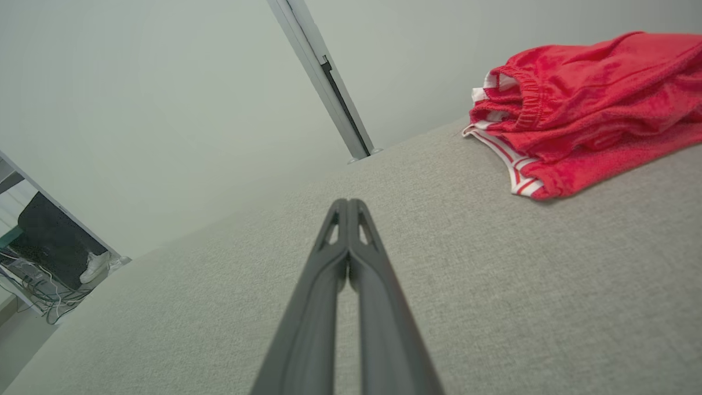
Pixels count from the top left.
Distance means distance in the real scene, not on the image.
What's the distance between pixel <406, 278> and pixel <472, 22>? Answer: 57.1 cm.
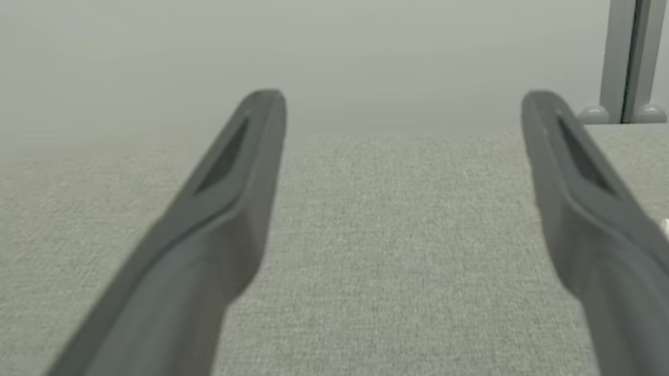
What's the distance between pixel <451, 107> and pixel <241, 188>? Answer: 67.7 cm.
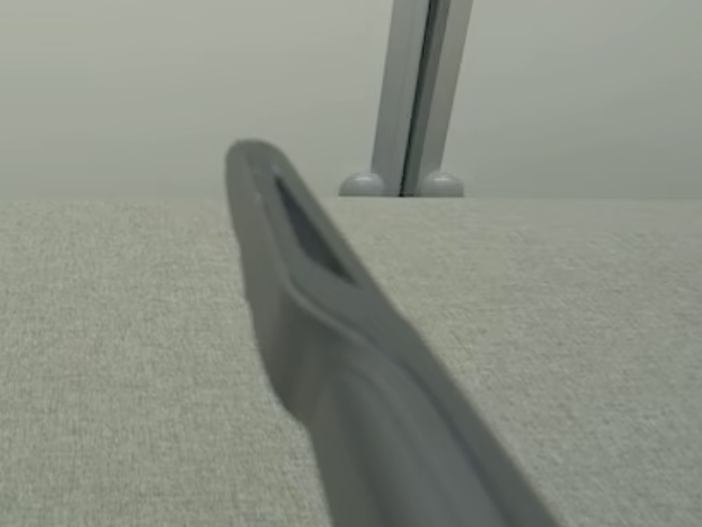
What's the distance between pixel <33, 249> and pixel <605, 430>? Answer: 24.4 cm.
